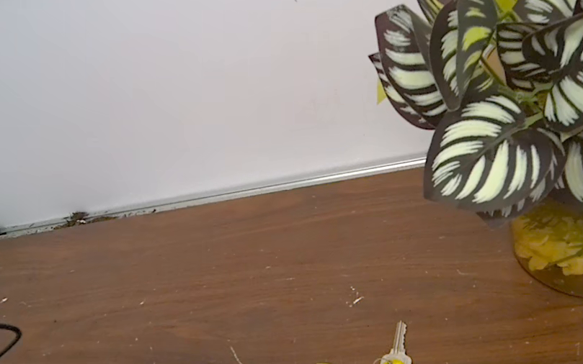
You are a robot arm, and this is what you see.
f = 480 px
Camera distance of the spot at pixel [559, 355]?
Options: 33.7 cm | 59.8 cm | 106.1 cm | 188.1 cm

33.7 cm

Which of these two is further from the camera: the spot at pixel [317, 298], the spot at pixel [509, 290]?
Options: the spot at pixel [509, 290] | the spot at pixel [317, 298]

the spot at pixel [317, 298]

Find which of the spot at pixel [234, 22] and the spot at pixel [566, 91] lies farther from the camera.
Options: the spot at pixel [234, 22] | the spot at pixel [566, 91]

the spot at pixel [234, 22]

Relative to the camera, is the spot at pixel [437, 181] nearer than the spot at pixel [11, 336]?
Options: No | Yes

Yes

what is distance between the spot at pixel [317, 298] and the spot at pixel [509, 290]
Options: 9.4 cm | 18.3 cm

18.3 cm

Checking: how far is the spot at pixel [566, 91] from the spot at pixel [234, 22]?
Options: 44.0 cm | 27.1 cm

44.0 cm

